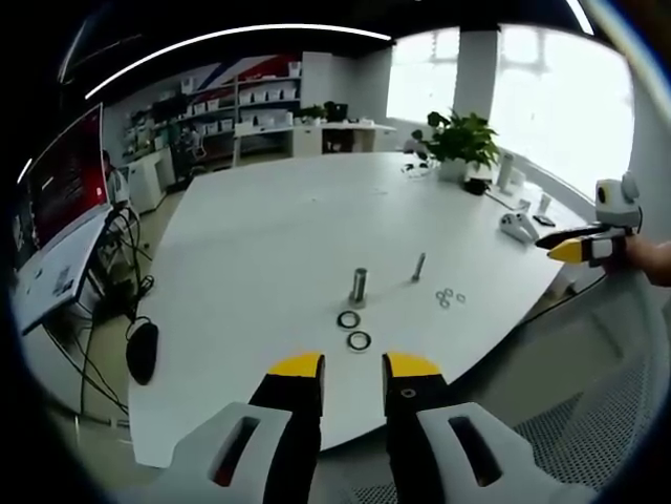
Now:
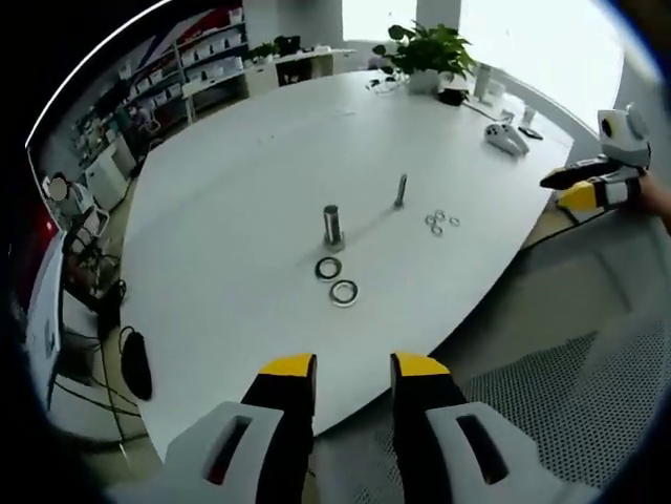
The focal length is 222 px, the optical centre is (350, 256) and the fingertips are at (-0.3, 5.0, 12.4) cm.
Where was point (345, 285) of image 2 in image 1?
[360, 335]
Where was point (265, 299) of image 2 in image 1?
[288, 333]
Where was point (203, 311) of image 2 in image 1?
[226, 327]
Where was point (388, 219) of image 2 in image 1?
[405, 289]
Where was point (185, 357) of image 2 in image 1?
[196, 358]
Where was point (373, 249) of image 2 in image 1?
[389, 311]
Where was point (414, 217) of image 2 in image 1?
[427, 291]
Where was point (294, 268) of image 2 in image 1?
[317, 315]
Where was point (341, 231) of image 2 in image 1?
[364, 292]
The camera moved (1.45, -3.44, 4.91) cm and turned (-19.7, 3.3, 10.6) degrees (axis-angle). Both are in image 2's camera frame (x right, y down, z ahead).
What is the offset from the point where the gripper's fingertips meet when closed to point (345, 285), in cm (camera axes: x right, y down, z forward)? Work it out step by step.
Same point in image 1: (360, 335)
Lens distortion: too large to triangulate
Estimated depth ≈ 28.2 cm
Right of the camera = (x - centre x) · depth / focal length = (345 - 350) · 28.2 / 222 = -0.6 cm
Down from the camera = (y - centre y) · depth / focal length = (285 - 256) · 28.2 / 222 = 3.7 cm
Offset = (right, down, depth) - fingertips = (-0.6, 3.7, 28.2) - (-0.3, 5.0, 12.4) = (-0.3, -1.3, 15.8) cm
Between the fingers? no
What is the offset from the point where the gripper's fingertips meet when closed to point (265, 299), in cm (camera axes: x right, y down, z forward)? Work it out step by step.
Same point in image 1: (288, 333)
Lens distortion: too large to triangulate
Estimated depth ≈ 27.2 cm
Right of the camera ≈ -11.1 cm
Down from the camera ≈ 5.7 cm
Offset = (right, down, depth) - fingertips = (-11.1, 5.7, 27.2) - (-0.3, 5.0, 12.4) = (-10.8, 0.7, 14.8) cm
Between the fingers? no
